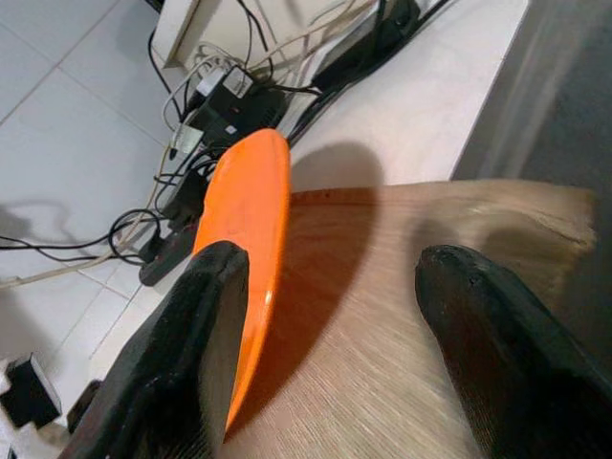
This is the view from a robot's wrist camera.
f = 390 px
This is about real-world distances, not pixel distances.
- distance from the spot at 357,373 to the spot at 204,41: 681 millimeters.
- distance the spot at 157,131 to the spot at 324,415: 747 millimeters.
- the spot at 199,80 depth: 665 millimeters.
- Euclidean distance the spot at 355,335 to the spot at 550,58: 181 millimeters.
